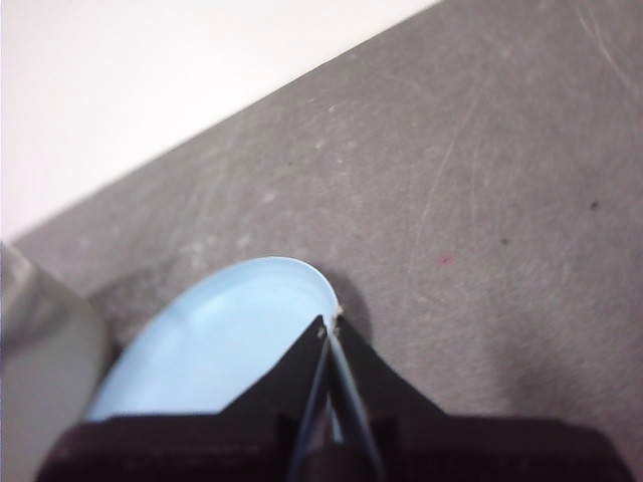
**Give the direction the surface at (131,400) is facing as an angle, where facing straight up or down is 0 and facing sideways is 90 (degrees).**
35°

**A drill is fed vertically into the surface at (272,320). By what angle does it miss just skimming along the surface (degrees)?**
85°

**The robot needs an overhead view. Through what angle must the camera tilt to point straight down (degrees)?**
56°

